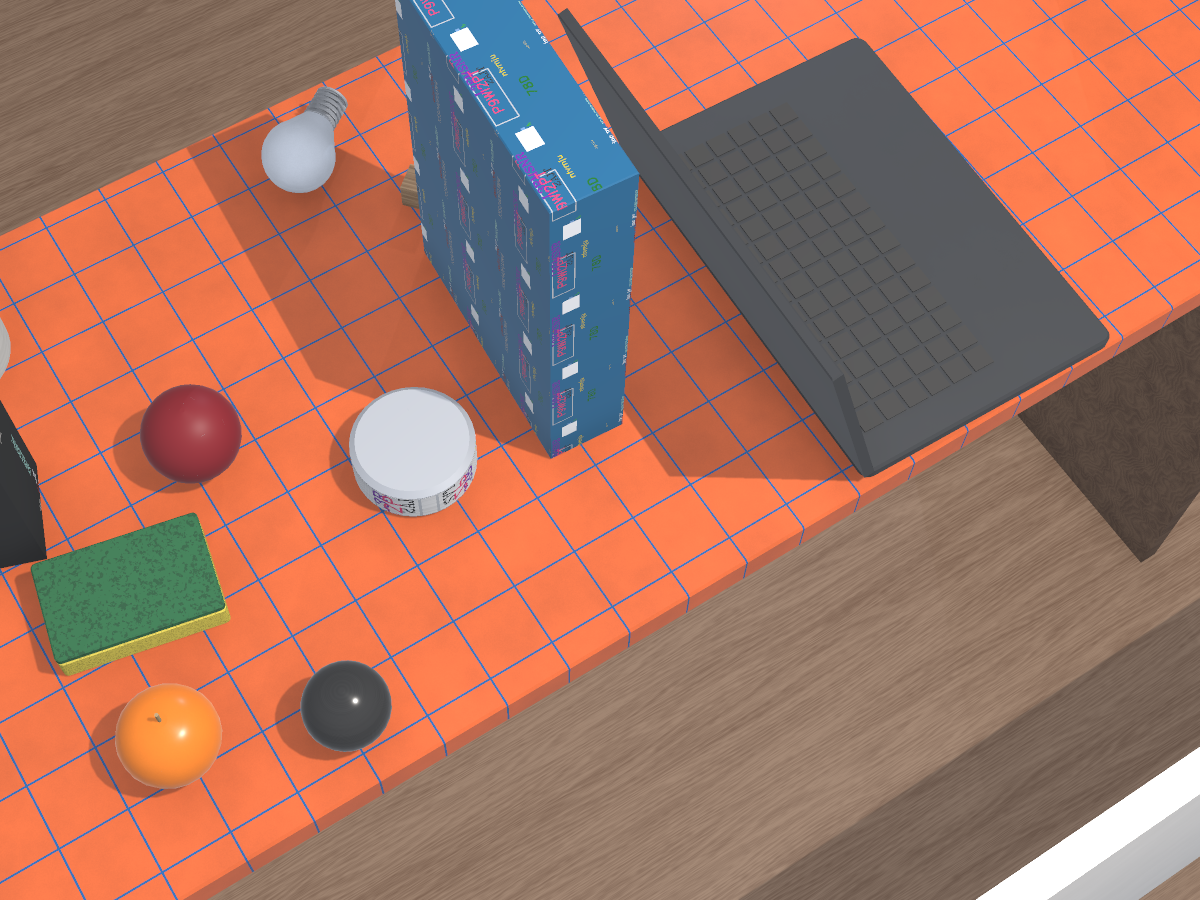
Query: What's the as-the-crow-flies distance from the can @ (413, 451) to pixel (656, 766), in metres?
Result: 0.78
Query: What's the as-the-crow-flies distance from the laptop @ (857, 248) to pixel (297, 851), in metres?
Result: 0.91
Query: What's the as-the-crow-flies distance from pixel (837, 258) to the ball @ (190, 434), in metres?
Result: 0.48
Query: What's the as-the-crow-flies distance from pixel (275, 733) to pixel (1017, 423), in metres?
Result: 1.18
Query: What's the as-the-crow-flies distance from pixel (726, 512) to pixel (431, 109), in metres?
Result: 0.34
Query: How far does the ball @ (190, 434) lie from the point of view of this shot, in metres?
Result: 1.19
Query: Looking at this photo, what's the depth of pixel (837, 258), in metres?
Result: 1.32
